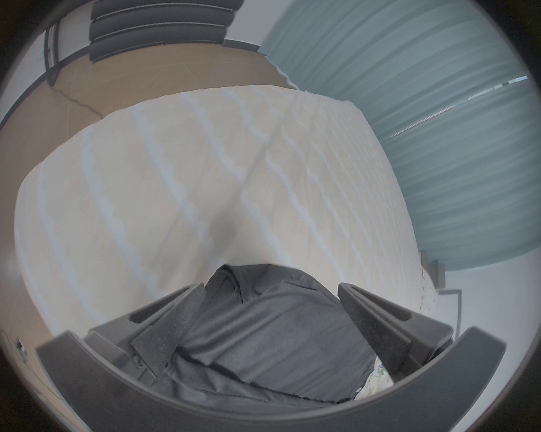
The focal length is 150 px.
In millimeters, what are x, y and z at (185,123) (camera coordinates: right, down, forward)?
(-115, -126, 162)

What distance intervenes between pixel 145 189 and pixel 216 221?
8.9 centimetres

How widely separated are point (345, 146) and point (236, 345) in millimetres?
550

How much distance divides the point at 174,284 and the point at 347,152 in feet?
1.72

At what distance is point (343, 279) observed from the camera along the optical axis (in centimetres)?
26.1

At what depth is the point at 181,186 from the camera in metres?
0.15

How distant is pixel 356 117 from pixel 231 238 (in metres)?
0.92

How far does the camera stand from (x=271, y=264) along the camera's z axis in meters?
0.18

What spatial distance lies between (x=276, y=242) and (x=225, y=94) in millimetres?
265

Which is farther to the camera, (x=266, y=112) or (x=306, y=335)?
(x=266, y=112)

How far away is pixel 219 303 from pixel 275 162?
219 millimetres

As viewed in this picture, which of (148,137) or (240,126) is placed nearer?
(148,137)

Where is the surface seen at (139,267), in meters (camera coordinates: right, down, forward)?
(-0.130, 0.052, 0.112)

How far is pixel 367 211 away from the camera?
38.8 cm

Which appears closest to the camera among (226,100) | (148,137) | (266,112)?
(148,137)

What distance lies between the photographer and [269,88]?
0.28 meters

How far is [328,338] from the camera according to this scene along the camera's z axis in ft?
0.66

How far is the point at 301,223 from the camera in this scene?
9.32 inches

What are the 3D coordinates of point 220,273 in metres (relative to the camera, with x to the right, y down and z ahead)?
(-0.053, 0.063, 0.148)

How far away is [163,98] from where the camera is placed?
0.491ft

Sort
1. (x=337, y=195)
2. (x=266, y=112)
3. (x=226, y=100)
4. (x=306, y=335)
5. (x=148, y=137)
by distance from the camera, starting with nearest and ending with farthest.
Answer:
1. (x=148, y=137)
2. (x=306, y=335)
3. (x=226, y=100)
4. (x=266, y=112)
5. (x=337, y=195)

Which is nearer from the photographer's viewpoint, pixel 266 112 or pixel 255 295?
pixel 255 295

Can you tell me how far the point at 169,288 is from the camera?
0.12m
